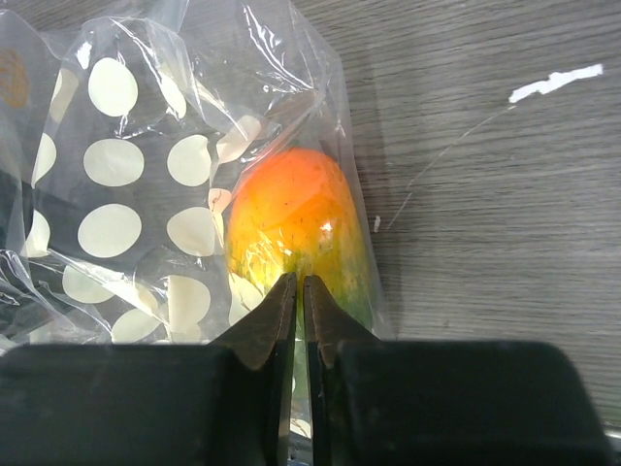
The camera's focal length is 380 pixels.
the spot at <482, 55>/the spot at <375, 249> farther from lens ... The spot at <375, 249>
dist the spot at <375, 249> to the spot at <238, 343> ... 5 in
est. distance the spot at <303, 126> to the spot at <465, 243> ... 4 in
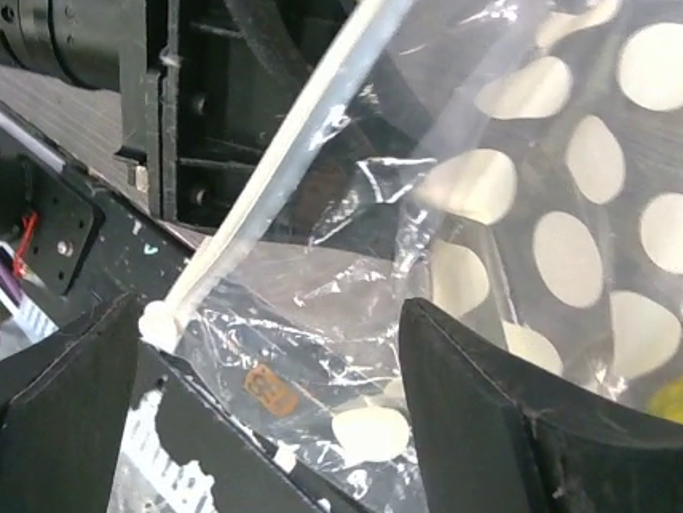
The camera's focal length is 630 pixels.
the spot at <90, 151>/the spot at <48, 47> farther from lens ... The spot at <90, 151>
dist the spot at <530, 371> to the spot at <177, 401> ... 12 in
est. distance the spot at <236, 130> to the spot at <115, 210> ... 10 in
